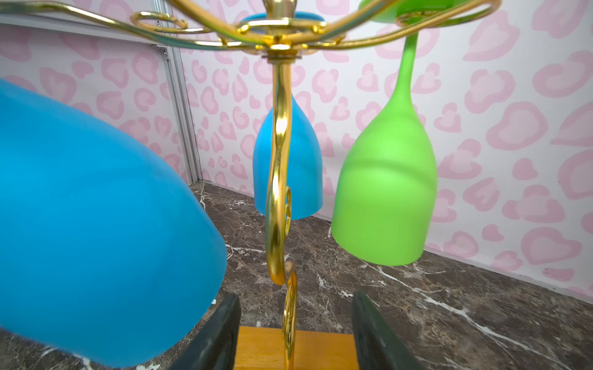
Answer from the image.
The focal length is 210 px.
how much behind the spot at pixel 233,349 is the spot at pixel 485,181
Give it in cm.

29.8

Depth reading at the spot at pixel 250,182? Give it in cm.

65.5

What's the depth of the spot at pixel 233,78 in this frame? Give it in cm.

55.0

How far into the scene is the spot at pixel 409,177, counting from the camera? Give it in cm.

13.8

